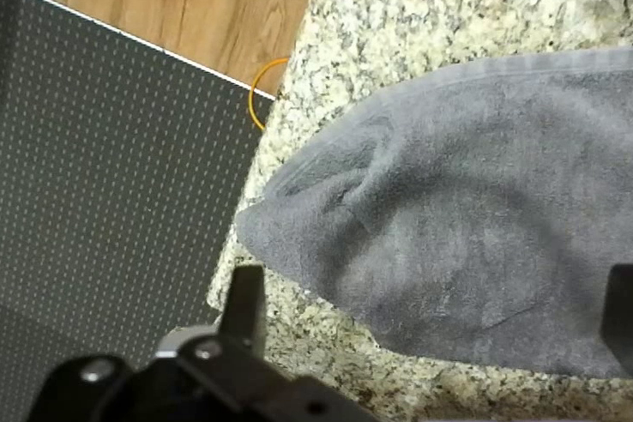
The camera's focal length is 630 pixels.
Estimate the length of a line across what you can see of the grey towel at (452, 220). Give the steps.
Physical size ≈ 29.3 cm
Opposite edges: (441, 358), (466, 64)
Size in pixels = √((466 − 441)² + (358 − 64)²) = 295 px
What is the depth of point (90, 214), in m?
1.694
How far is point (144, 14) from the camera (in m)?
1.469
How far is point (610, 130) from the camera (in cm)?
54.3
